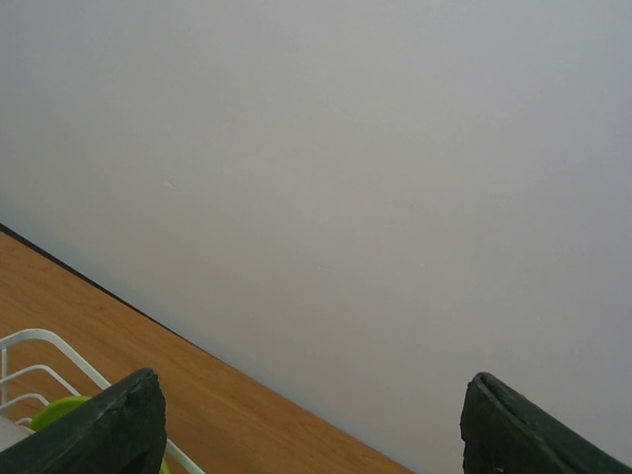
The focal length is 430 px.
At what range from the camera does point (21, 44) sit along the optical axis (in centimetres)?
53.3

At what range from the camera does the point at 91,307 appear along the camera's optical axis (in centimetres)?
55.2

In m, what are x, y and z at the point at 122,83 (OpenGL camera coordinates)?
(-0.231, 0.183, -0.501)

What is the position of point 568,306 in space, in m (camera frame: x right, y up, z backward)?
(0.247, -0.068, -0.414)

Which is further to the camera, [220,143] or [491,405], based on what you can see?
[220,143]

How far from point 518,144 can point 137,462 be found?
0.397m

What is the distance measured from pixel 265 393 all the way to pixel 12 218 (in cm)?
47.0

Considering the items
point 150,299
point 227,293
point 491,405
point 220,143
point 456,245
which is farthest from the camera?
point 150,299

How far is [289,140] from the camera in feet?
1.491

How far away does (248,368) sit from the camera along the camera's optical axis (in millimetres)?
568

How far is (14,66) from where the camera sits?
1.792 ft

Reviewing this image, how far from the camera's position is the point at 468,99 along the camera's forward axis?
388 millimetres

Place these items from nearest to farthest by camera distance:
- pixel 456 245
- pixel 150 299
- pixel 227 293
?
1. pixel 456 245
2. pixel 227 293
3. pixel 150 299

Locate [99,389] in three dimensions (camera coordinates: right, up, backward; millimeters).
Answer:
(-238, -167, -455)

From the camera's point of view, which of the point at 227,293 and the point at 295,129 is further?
the point at 227,293

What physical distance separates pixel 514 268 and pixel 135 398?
41.2 cm

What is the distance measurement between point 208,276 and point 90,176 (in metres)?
0.210

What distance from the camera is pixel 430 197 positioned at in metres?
0.425

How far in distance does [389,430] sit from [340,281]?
0.204 meters

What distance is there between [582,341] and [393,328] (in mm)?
188

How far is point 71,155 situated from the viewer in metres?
0.559

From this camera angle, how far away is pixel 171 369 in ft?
1.699

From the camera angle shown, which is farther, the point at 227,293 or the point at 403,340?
the point at 227,293
